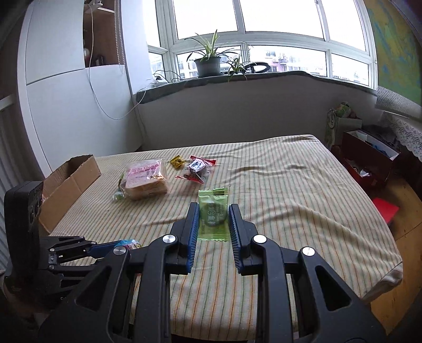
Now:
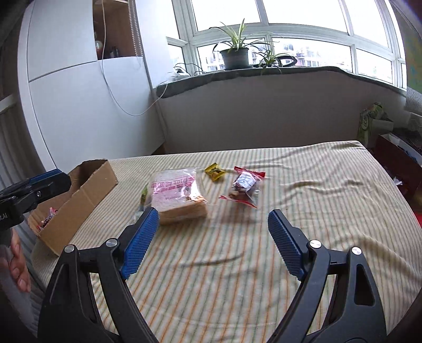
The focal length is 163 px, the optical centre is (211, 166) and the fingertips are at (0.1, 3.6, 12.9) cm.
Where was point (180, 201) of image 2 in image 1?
[146, 180]
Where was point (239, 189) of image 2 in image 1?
[190, 171]
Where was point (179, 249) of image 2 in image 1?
[144, 214]
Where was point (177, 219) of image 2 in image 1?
[144, 193]
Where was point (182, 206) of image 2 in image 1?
[147, 183]
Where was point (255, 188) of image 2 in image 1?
[206, 171]
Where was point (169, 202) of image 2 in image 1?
[138, 181]
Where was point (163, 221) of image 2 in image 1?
[134, 196]
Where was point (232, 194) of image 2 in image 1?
[186, 174]
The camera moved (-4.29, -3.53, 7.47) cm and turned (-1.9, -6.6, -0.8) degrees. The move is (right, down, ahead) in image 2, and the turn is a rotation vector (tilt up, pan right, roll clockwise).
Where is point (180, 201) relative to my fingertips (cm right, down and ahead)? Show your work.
In image 1: (146, 180)
Lens distortion: small
With the camera's turn undone = (146, 180) rotated by (1.9, 6.6, 0.8) degrees = (167, 173)
Parallax in y = 173 - 201 = -28 px
Pixels from centre = 173 - 166 = 7 px
Depth = (focal length · move down - pixels from centre · move ahead) / parallax = (163 · (-3.53) - 7 · 7.47) / (-28) = (-575.39 - 52.29) / (-28) = -627.68 / (-28) = 22.4 cm
Right of the camera ≈ -4.4 cm
Down from the camera ≈ 5.0 cm
From the fingertips = (right, down, depth) - fingertips = (-4.4, 5.0, 22.4) - (0.1, 3.6, 12.9) = (-4.5, 1.4, 9.5) cm
Between the fingers? no
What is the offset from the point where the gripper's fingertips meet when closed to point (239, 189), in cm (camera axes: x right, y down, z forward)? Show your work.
In image 1: (190, 171)
Lens distortion: small
With the camera's turn undone = (190, 171) rotated by (1.9, 6.6, 0.8) degrees = (209, 165)
Parallax in x = 209 - 239 = -30 px
Pixels from centre = 209 - 211 = -2 px
Depth = (focal length · move right - pixels from centre · move ahead) / parallax = (163 · (-4.29) - (-2) · 7.47) / (-30) = (-699.27 - (-14.94)) / (-30) = -684.33 / (-30) = 22.8 cm
Right of the camera = (x - centre x) · depth / focal length = (239 - 211) · 22.8 / 163 = 3.9 cm
Down from the camera = (y - centre y) · depth / focal length = (189 - 166) · 22.8 / 163 = 3.2 cm
From the fingertips = (right, down, depth) - fingertips = (3.9, 3.2, 22.8) - (0.1, 3.6, 12.9) = (3.8, -0.4, 9.9) cm
Between the fingers? no
